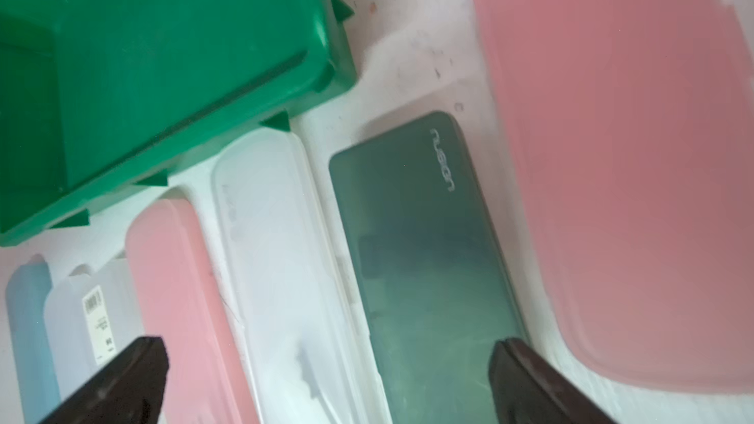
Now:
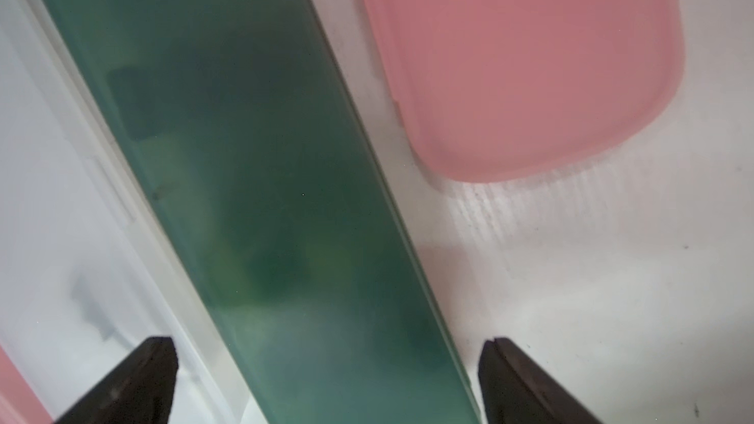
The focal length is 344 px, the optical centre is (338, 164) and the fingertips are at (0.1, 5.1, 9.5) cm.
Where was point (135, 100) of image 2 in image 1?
[374, 259]
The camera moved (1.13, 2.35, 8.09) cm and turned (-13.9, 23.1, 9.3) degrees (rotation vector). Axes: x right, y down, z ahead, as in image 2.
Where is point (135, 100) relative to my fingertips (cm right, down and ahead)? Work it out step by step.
In image 1: (374, 259)
Lens distortion: small
Corrected for the turn = (374, 259) rotated by (13.9, -23.1, -9.3) degrees = (242, 179)
Parallax in x = 242 - 135 = 107 px
Pixels from centre = 242 - 338 = -96 px
Depth = (focal length · move right - pixels from centre · move ahead) / parallax = (344 · 1.13 - (-96) · 8.09) / 107 = (388.72 - (-776.64)) / 107 = 1165.36 / 107 = 10.9 cm
Right of the camera = (x - centre x) · depth / focal length = (135 - 338) · 10.9 / 344 = -6.4 cm
Down from the camera = (y - centre y) · depth / focal length = (100 - 164) · 10.9 / 344 = -2.0 cm
From the fingertips = (right, down, depth) - fingertips = (-6.4, -2.0, 10.9) - (0.1, 5.1, 9.5) = (-6.5, -7.1, 1.4) cm
Between the fingers? no
